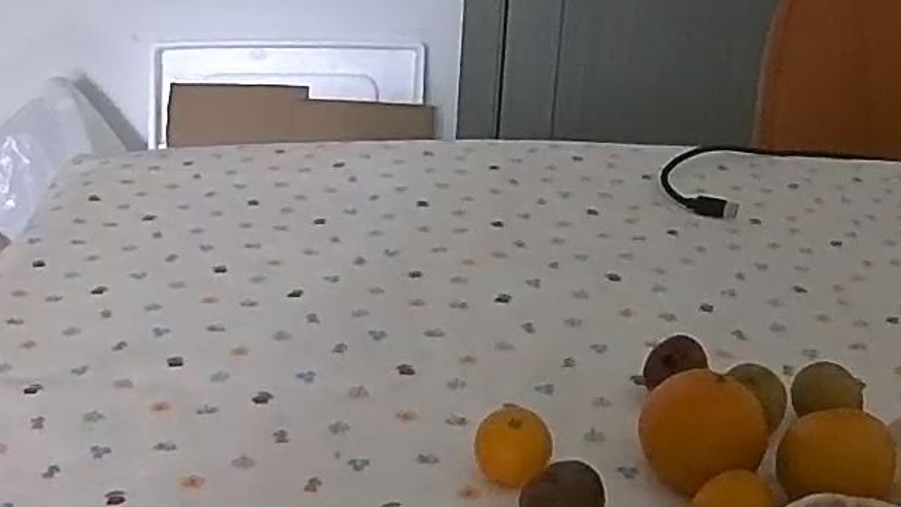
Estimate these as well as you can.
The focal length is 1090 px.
> Suppose a half-photo thumbnail must include the small orange fruit at (x=697, y=421). Which half, left or right, should it show?
a. right
b. left
a. right
> The small orange fruit at (x=697, y=421) would linger in the frame longest under a pan in which direction, left or right?
a. left
b. right
b. right
